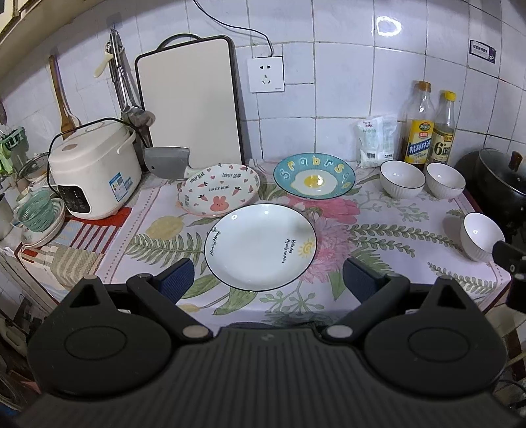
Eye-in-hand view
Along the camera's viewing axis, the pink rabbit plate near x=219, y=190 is 24.2 inches out.
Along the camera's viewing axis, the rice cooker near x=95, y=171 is 18.9 inches out.
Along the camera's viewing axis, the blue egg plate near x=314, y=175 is 24.7 inches out.
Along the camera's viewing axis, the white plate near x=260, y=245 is 18.5 inches out.
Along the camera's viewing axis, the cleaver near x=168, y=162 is 26.2 inches out.
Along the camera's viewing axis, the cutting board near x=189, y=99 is 22.7 inches out.
